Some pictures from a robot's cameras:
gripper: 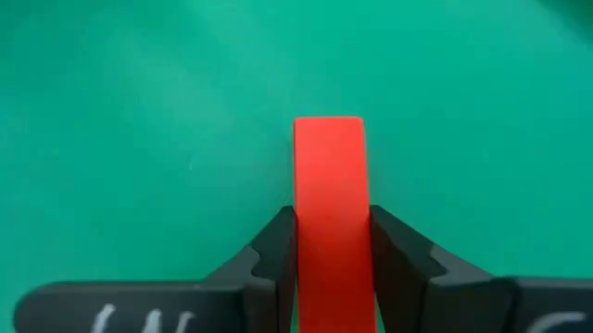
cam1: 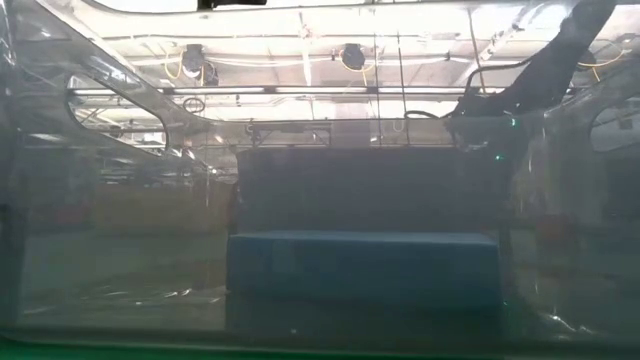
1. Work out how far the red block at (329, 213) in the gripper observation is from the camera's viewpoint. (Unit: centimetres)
9.3 centimetres
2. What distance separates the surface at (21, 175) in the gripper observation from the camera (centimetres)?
12.3 centimetres
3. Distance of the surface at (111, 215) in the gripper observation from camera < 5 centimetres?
no
